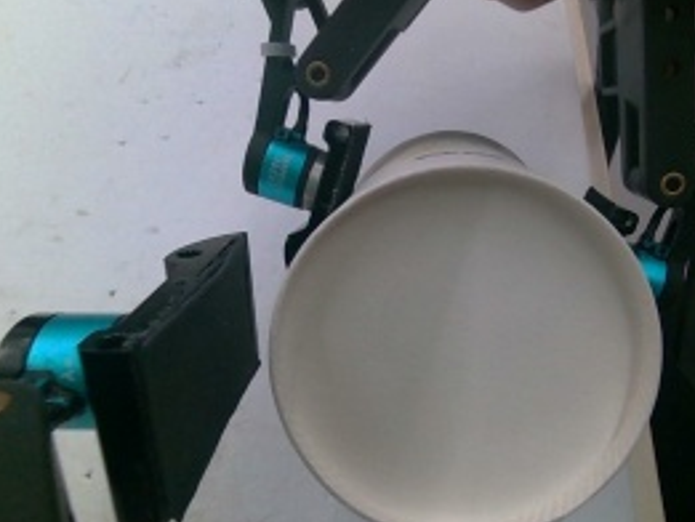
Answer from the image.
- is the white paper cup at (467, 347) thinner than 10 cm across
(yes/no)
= Yes.
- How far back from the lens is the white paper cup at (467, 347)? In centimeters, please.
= 8.3
